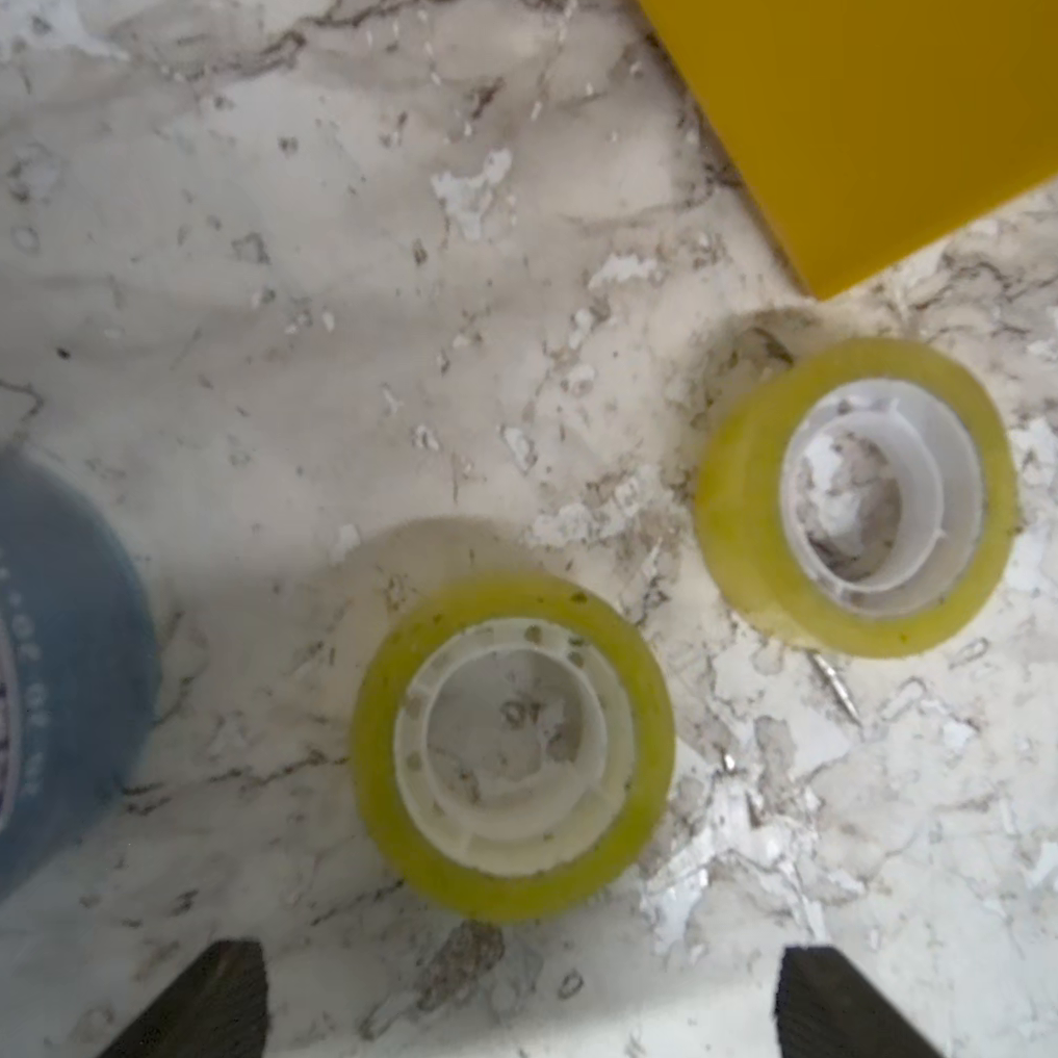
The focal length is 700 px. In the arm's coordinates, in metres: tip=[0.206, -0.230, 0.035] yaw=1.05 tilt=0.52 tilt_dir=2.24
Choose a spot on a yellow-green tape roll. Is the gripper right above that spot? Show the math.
Yellow-green tape roll: pixel (513, 848)
Where the gripper would land: (508, 948)
Error right in the image ≈ 0.001 m
Error up in the image ≈ 0.012 m
Image right, in the arm's axes = (cos(yaw), sin(yaw)) = (cos(1.05), sin(1.05)) = (0.498, 0.867)
Image up, in the arm's axes = (-sin(yaw), cos(yaw)) = (-0.867, 0.498)
Move = error right * image right + error up * image up = 0.001 * (0.498, 0.867) + 0.012 * (-0.867, 0.498) = (-0.010, 0.007) m
Target = tip + move = (0.206, -0.230) + (-0.010, 0.007) = (0.196, -0.223) m
Distance to move = sqrt((-0.010)^2 + 0.007^2) = 0.012 m
Lined up (within 0.02 m)? 0.012 < 0.02, so yes
